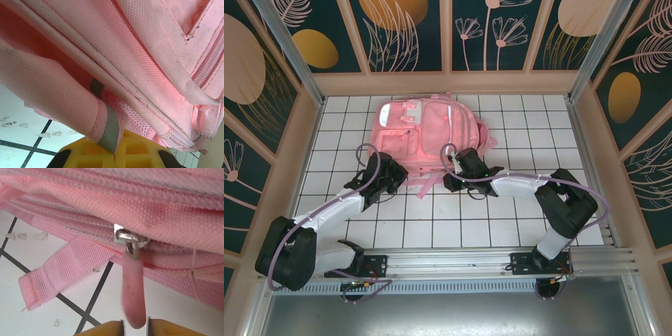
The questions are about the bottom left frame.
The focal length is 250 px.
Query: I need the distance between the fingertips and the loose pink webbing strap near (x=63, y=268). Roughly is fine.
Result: 4 inches.
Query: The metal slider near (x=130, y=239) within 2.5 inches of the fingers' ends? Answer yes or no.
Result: Yes.
